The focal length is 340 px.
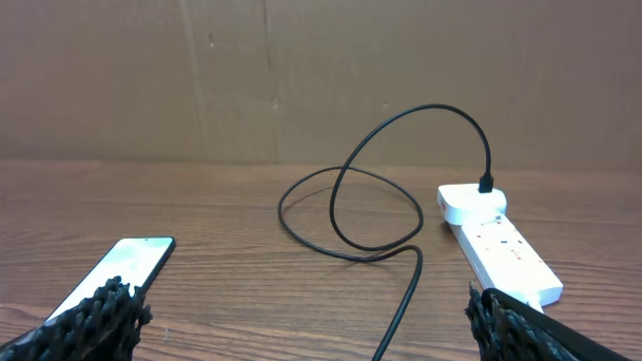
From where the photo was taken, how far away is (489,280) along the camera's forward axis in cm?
32.9

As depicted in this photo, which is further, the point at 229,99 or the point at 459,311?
the point at 229,99

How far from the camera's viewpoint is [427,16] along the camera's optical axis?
19.97 inches

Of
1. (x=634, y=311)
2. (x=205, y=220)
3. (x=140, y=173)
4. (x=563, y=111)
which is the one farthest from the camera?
(x=140, y=173)

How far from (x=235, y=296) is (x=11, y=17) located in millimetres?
687

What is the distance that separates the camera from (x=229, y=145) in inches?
25.57

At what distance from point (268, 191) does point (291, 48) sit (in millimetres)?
236

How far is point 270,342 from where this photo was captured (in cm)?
29.5

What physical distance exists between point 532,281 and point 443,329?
9.6 centimetres

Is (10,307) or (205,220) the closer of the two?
(10,307)

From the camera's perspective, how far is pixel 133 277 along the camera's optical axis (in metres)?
0.361

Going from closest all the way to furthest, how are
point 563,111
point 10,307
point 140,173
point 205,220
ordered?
point 10,307 → point 205,220 → point 563,111 → point 140,173

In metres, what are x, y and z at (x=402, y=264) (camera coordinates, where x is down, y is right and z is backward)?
(0.092, 0.089, -0.379)

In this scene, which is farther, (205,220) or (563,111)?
(563,111)

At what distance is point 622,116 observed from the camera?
0.529 meters

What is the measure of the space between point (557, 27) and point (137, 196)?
68.2 centimetres

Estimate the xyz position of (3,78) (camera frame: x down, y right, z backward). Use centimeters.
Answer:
(-20.5, -63.8, -66.5)

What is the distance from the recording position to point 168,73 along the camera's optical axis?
0.605 metres

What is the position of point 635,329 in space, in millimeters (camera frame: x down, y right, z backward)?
(126, 265, -295)

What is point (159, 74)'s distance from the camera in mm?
609

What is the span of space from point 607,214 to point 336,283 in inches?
14.74

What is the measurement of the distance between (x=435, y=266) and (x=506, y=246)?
0.075m

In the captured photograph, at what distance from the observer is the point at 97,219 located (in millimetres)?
491
